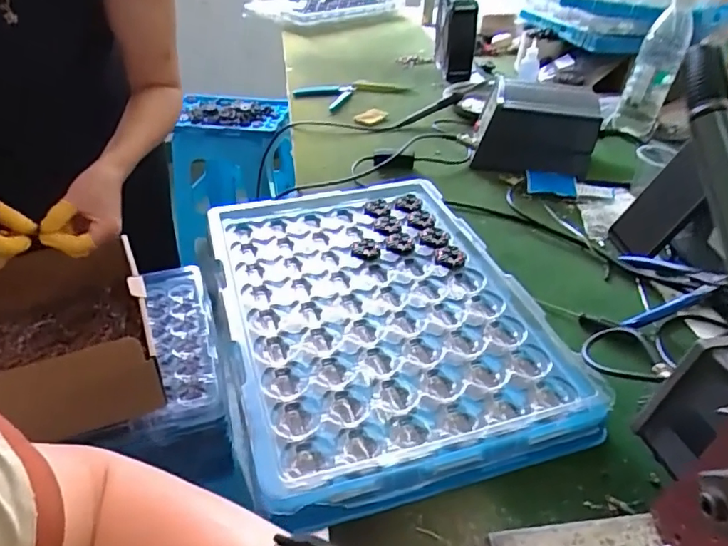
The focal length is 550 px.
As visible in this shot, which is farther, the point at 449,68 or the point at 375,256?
the point at 449,68

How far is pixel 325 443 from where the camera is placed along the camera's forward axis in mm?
395

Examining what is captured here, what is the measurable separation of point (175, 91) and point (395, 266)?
42.6cm

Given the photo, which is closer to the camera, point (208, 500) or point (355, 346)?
point (208, 500)

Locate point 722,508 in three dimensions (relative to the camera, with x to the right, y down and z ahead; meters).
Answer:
(0.112, 0.073, 0.170)

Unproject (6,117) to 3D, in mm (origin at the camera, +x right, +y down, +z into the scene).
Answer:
(-605, -263, 922)

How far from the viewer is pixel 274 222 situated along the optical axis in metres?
0.636

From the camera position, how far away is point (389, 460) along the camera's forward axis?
372 millimetres

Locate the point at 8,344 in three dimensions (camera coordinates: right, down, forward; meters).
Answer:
(-0.449, 0.090, 0.689)

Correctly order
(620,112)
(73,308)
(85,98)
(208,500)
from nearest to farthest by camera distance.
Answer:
(208,500)
(73,308)
(85,98)
(620,112)

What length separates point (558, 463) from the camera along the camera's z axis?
0.416 m

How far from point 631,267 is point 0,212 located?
2.251ft

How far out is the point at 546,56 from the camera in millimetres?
1170

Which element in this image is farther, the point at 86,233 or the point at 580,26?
the point at 580,26

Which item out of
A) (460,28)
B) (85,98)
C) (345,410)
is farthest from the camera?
(460,28)

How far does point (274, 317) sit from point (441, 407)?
0.175m

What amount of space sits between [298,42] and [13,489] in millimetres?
1390

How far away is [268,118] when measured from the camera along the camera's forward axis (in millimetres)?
1712

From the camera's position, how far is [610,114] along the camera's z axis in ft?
3.176

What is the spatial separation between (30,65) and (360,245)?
2.051ft

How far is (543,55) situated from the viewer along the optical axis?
1166mm

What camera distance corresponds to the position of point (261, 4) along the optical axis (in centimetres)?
170.5

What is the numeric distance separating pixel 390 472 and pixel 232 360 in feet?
0.550
